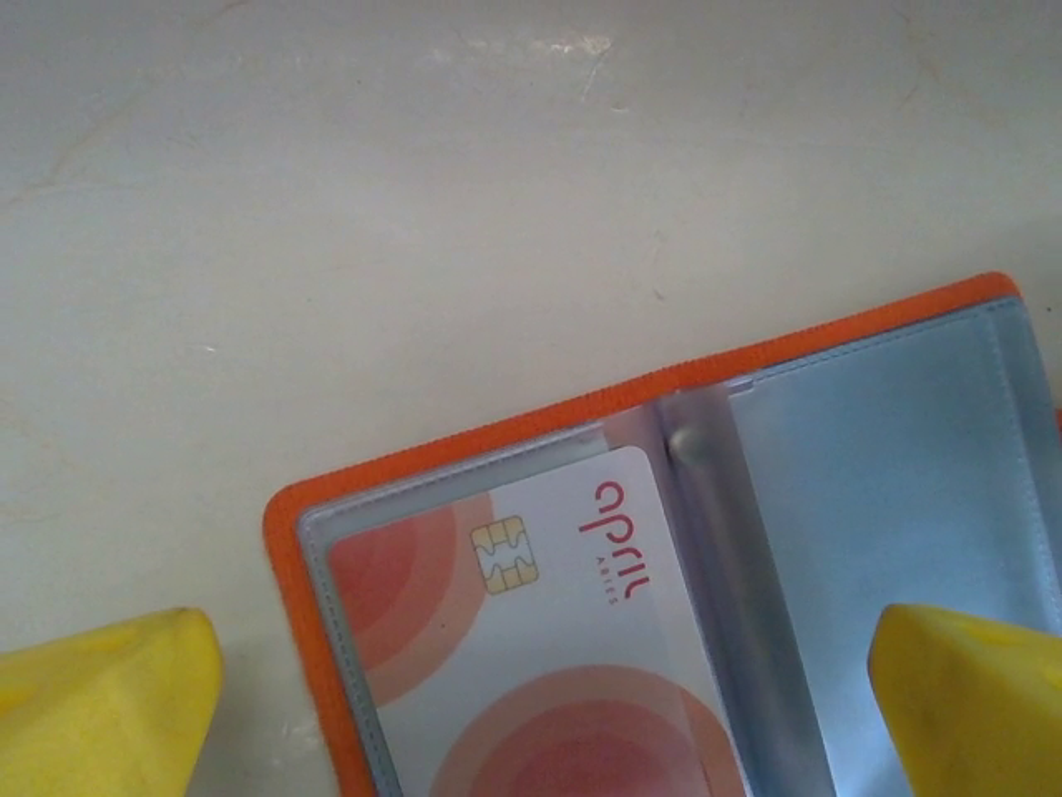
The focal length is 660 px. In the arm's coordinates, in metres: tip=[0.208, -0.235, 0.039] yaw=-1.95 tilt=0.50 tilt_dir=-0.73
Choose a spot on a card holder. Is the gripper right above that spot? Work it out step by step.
Card holder: pixel (838, 480)
Spot straight below the gripper: (528, 614)
Error right in the image: about 0.056 m
Error up in the image: about 0.020 m
Image right, in the arm's axes = (cos(yaw), sin(yaw)) = (cos(-1.95), sin(-1.95)) = (-0.370, -0.929)
Image up, in the arm's axes = (-sin(yaw), cos(yaw)) = (0.929, -0.370)
Move = error right * image right + error up * image up = 0.056 * (-0.370, -0.929) + 0.020 * (0.929, -0.370) = (-0.002, -0.059) m
Goal = tip + move = (0.208, -0.235) + (-0.002, -0.059) = (0.206, -0.294) m
Length of the move = sqrt((-0.002)^2 + (-0.059)^2) = 0.059 m
Lined up (within 0.02 m)? 0.059 >= 0.02, so no
